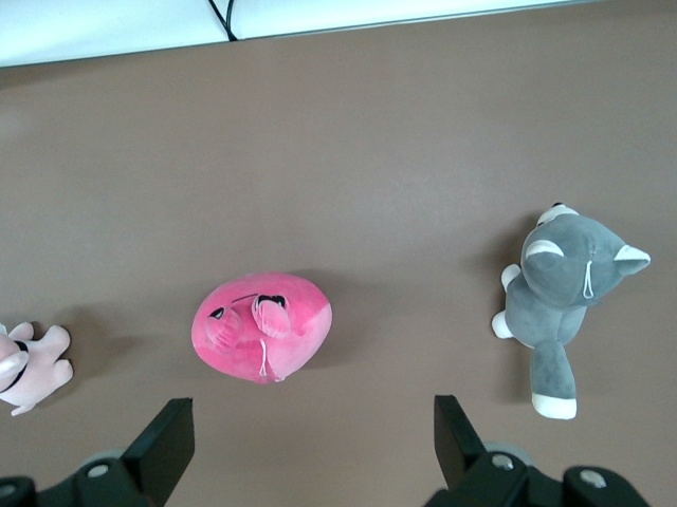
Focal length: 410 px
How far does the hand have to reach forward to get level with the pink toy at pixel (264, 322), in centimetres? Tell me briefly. 28.2 cm along the approach axis.
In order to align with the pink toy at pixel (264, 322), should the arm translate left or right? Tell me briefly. Left, judging by the image.
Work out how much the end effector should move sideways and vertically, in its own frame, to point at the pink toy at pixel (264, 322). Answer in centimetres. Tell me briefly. It's 7.0 cm to the left and 4.7 cm down.
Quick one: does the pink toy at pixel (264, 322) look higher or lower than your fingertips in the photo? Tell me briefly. The pink toy at pixel (264, 322) is higher in the photo.
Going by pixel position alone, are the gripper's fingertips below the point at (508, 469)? No.
